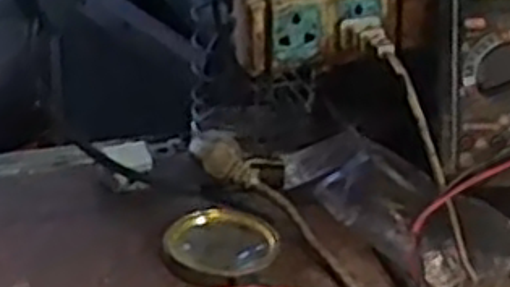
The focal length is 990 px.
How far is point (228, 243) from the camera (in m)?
0.576
